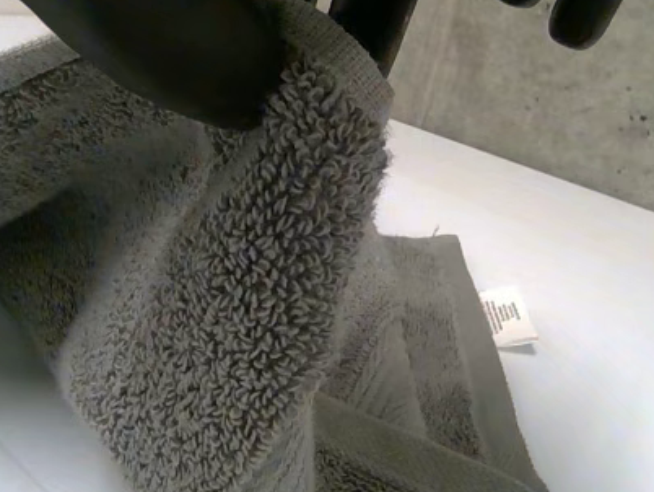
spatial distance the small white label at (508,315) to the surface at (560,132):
34.7 centimetres
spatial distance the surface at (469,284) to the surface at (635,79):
34.6 centimetres
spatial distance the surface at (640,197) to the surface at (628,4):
17.5 centimetres
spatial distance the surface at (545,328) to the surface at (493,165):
30.1 centimetres
